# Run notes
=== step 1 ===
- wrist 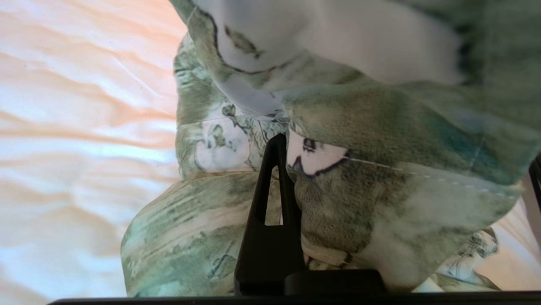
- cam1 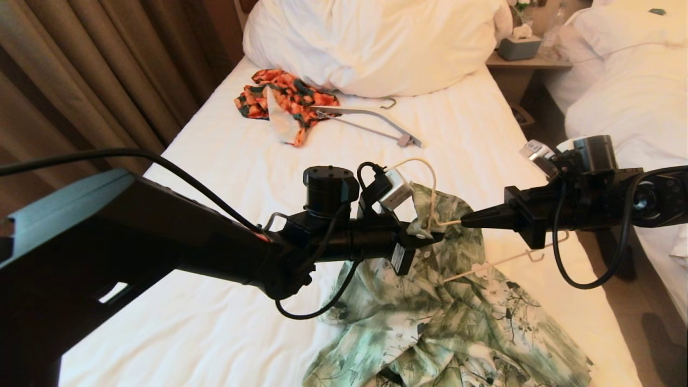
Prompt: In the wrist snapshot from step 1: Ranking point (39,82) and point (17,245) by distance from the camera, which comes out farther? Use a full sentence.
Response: Between point (39,82) and point (17,245), the greater distance from the camera belongs to point (39,82).

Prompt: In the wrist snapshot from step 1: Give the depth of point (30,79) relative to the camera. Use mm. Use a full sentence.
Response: Measured from the camera, point (30,79) is 288 mm away.

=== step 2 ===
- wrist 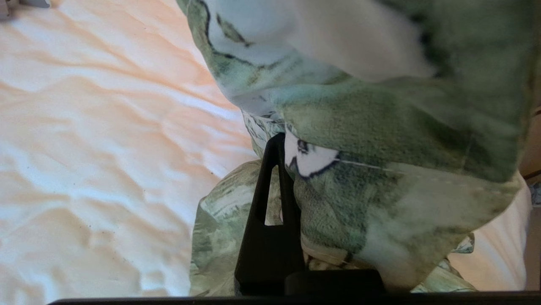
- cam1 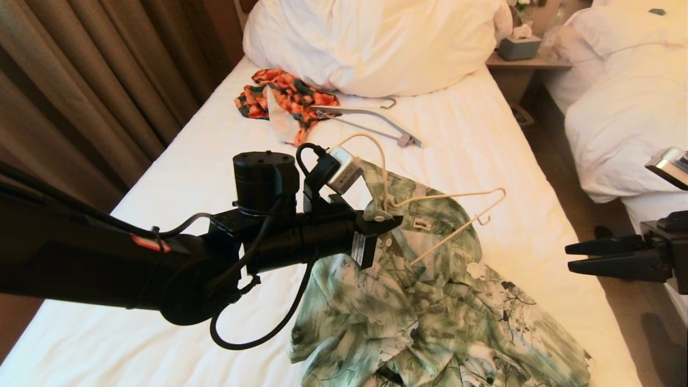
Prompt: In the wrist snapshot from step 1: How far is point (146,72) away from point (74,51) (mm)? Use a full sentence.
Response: The distance from point (146,72) to point (74,51) is 85 mm.

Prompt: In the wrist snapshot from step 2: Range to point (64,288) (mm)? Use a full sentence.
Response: Looking through the camera, point (64,288) is about 238 mm away.

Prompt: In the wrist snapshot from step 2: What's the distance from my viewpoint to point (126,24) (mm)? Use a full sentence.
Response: Point (126,24) sits 398 mm from the camera.

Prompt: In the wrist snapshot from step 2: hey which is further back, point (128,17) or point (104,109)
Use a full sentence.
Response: Out of point (128,17) and point (104,109), the one further from the camera is point (128,17).

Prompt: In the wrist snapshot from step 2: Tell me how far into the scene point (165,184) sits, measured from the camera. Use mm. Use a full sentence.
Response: The distance between the lens and point (165,184) is 302 mm.

